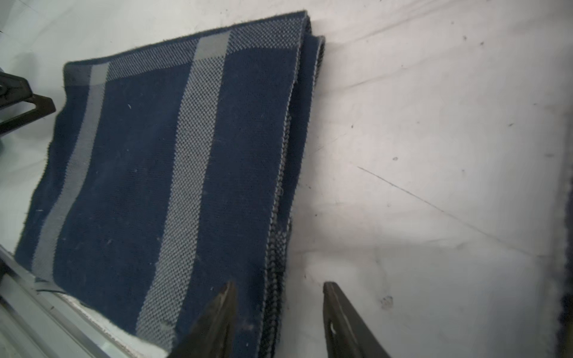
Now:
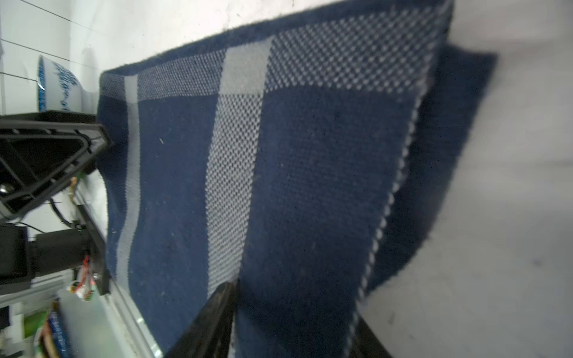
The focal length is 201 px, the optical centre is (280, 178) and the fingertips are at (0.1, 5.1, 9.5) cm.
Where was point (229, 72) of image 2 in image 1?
[201, 48]
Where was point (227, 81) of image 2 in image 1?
[200, 53]
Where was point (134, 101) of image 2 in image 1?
[100, 83]
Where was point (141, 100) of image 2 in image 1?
[110, 79]
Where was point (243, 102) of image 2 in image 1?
[212, 61]
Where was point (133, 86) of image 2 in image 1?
[102, 71]
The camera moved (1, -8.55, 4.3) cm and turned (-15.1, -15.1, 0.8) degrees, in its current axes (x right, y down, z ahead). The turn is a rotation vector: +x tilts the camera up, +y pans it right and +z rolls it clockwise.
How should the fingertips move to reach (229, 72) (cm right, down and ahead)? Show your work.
Match in image 1: (201, 48)
Lens distortion: small, but non-square pixels can throw off triangulation
Depth by eye ≈ 9.3 cm
Right of the camera ≈ -2.4 cm
Down from the camera ≈ -4.6 cm
Offset = (right, down, depth) - fingertips = (-2.4, -4.6, 9.3) - (0.1, 5.1, 9.5) = (-2.5, -9.7, -0.2) cm
Is that point where the fingertips would close? no
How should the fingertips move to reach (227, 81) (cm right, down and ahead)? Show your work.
Match in image 1: (200, 53)
Lens distortion: small, but non-square pixels can throw off triangulation
Depth by eye ≈ 9.4 cm
Right of the camera ≈ -2.5 cm
Down from the camera ≈ -4.2 cm
Offset = (right, down, depth) - fingertips = (-2.5, -4.2, 9.4) - (0.1, 5.1, 9.5) = (-2.6, -9.3, -0.1) cm
Is that point where the fingertips would close? no
